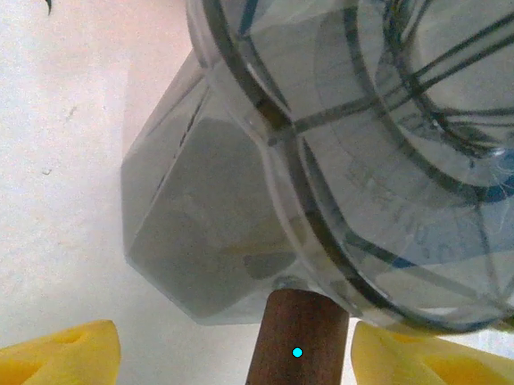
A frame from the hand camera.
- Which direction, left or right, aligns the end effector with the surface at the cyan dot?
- right
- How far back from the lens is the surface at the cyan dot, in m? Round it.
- roughly 0.07 m
